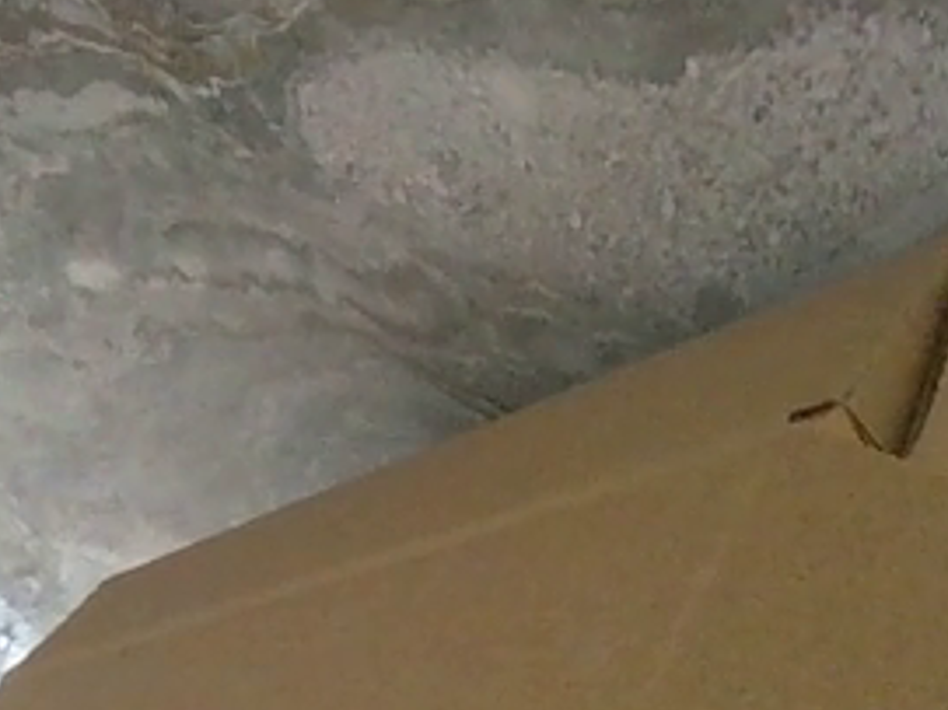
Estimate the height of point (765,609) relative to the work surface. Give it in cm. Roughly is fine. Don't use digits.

Nine centimetres

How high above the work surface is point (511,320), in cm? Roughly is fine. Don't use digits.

Zero centimetres

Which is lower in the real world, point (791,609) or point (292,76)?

Point (292,76)

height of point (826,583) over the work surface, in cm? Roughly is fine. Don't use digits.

Eight centimetres

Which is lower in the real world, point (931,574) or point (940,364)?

Point (940,364)

